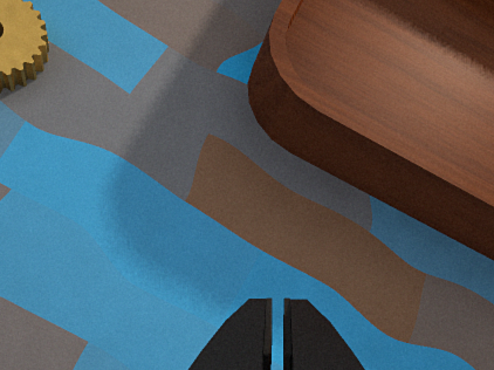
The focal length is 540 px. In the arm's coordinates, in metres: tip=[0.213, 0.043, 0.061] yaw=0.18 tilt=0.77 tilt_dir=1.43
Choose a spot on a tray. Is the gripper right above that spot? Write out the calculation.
Tray: at (482, 104)
Going straight down, the gripper lands at: (215, 359)
Error right in the picture ≈ 0.146 m
Error up in the picture ≈ 0.149 m
Picture right, in the arm's axes = (cos(yaw), sin(yaw)) = (cos(0.18), sin(0.18)) = (0.984, 0.179)
Picture up, in the arm's axes = (-sin(yaw), cos(yaw)) = (-0.179, 0.984)
Move = error right × picture right + error up × picture up = 0.146 × (0.984, 0.179) + 0.149 × (-0.179, 0.984) = (0.117, 0.173) m
New position = tip + move = (0.213, 0.043) + (0.117, 0.173) = (0.330, 0.216) m
Distance to move = √(0.117² + 0.173²) = 0.209 m
Lined up (within 0.02 m)? 0.209 ≥ 0.02, so no
